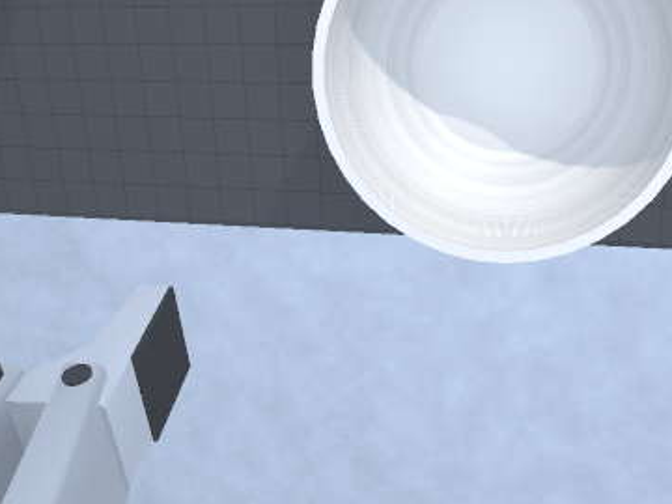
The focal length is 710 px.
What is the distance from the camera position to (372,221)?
22.3cm

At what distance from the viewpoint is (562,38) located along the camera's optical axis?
183 mm

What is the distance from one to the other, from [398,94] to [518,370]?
0.87 m

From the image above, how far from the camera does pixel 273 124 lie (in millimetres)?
221

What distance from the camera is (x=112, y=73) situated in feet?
0.76

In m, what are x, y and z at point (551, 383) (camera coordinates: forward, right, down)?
(0.996, 0.303, 0.185)

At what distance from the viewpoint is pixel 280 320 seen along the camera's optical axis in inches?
42.72

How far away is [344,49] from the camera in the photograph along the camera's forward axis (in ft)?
0.59

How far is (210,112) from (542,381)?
2.857 feet

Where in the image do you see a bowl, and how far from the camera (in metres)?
(508, 66), 0.190 metres

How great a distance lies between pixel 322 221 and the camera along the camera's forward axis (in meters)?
0.23

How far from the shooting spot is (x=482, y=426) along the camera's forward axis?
3.451 feet

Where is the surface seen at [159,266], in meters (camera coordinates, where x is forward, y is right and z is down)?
(1.112, -0.263, 0.019)
